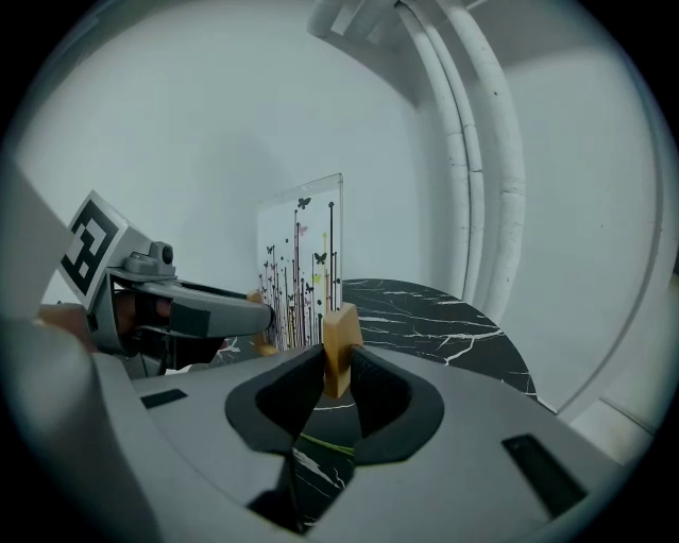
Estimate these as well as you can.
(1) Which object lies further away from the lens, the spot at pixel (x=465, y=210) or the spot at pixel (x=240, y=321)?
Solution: the spot at pixel (x=465, y=210)
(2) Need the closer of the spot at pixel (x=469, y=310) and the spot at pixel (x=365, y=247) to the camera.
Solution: the spot at pixel (x=469, y=310)
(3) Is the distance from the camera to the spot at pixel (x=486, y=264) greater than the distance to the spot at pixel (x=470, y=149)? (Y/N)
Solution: Y
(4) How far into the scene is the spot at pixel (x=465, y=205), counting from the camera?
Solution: about 44.6 cm
